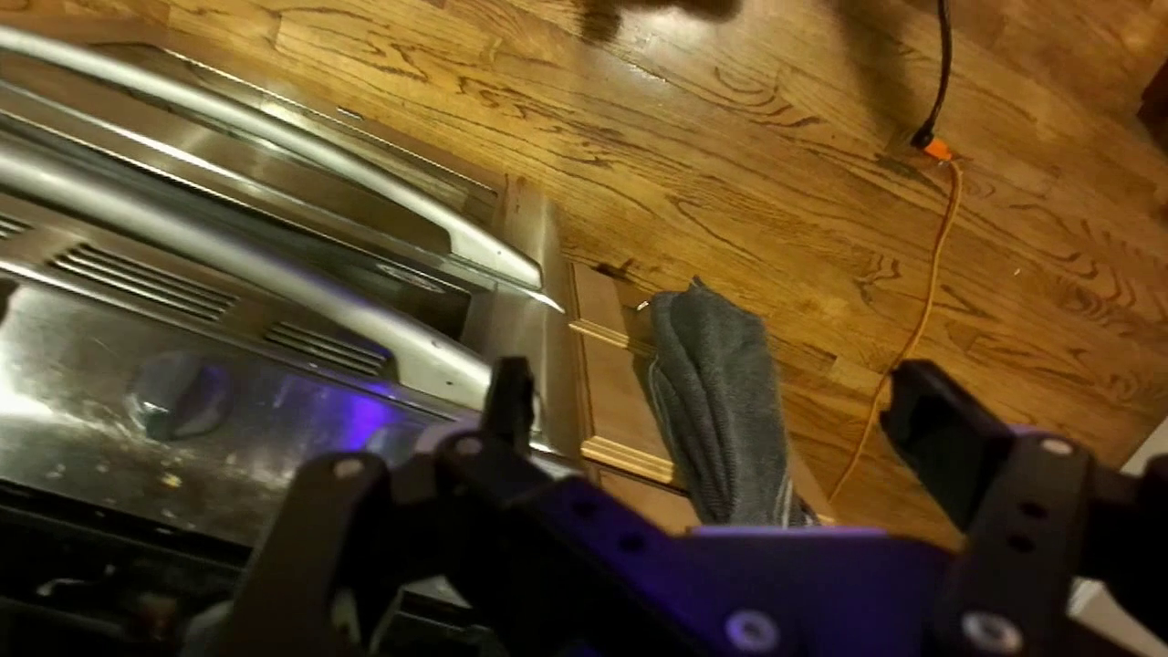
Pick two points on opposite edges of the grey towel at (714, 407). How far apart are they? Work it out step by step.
True size: about 13.1 cm
Edges: (658, 419), (775, 395)
Size in pixels = sqrt((775 - 658)^2 + (419 - 395)^2) = 119 px
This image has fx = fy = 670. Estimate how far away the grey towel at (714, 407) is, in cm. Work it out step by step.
Distance from the camera = focal length * true size / size in pixels = 670 * 13.1 / 119 = 73.8 cm
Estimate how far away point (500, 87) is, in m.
1.171
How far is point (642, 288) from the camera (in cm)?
133.7
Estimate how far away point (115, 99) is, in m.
0.639
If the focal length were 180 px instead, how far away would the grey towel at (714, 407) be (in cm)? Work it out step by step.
Distance from the camera = focal length * true size / size in pixels = 180 * 13.1 / 119 = 19.8 cm
